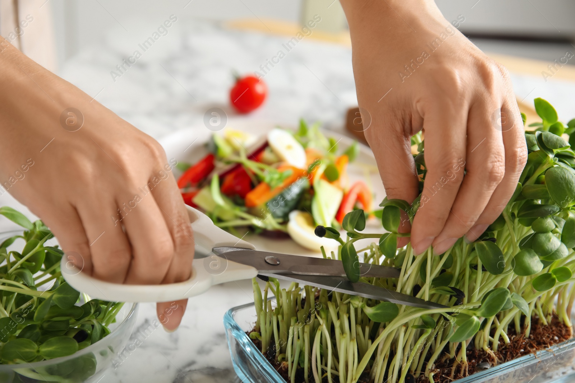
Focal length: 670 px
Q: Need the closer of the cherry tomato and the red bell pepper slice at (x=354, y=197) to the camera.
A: the red bell pepper slice
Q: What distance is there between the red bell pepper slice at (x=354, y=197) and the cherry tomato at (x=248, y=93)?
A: 0.192 m
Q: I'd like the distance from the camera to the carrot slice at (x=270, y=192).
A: 0.578 m
